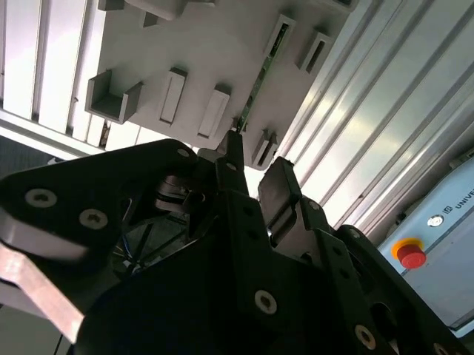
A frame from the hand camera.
Before I do anything, I need to know how wide the red stop button is. Roughly is fine.

3 cm

The red stop button — depth? Roughly is fine.

34 cm

